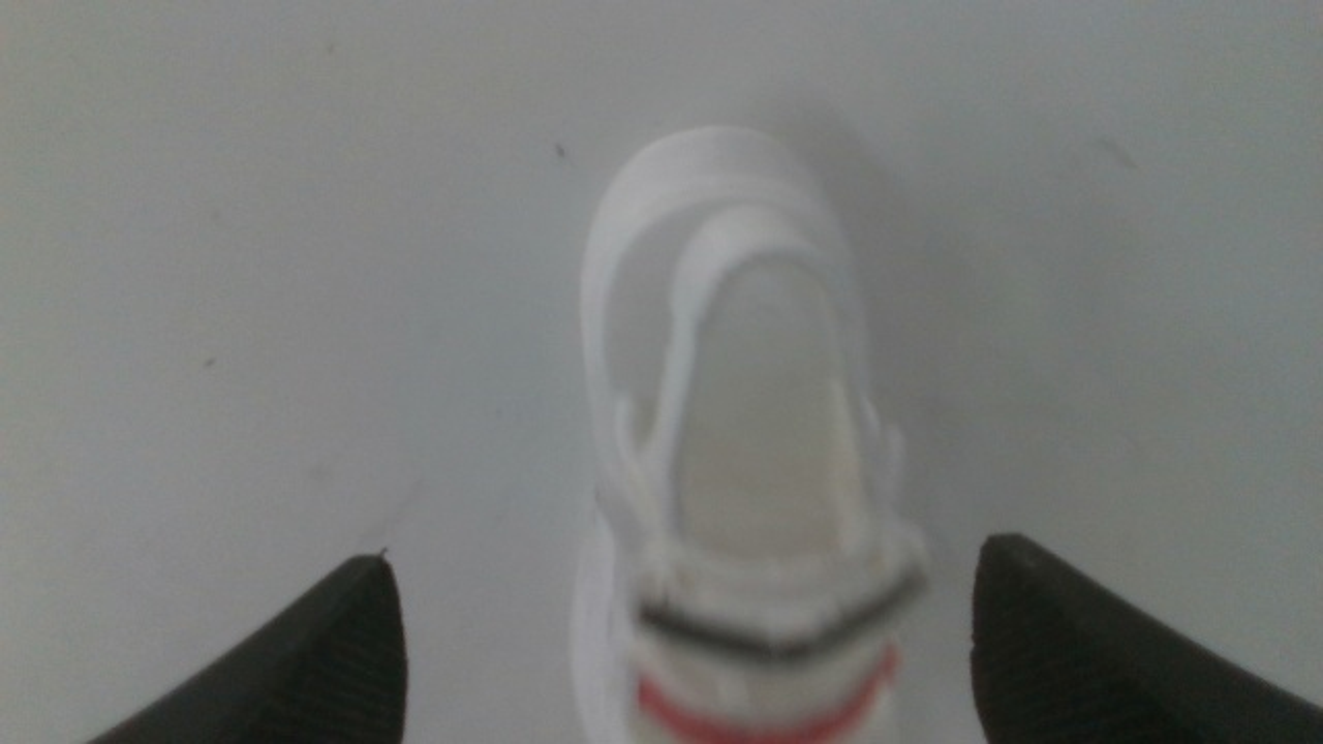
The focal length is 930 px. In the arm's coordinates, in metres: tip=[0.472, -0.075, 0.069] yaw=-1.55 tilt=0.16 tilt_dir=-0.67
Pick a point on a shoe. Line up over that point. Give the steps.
Shoe: pixel (747, 414)
Where the gripper would land: (657, 455)
Error right in the image ≈ 0.017 m
Error up in the image ≈ 0.007 m
Image right, in the arm's axes = (cos(yaw), sin(yaw)) = (cos(-1.55), sin(-1.55)) = (0.021, -1.000)
Image up, in the arm's axes = (-sin(yaw), cos(yaw)) = (1.000, 0.021)
Move = error right × image right + error up × image up = 0.017 × (0.021, -1.000) + 0.007 × (1.000, 0.021) = (0.007, -0.017) m
New position = tip + move = (0.472, -0.075) + (0.007, -0.017) = (0.479, -0.092) m
Distance to move = √(0.007² + (-0.017)²) = 0.018 m
Lined up already (within 0.02 m)? 0.018 < 0.02, so yes
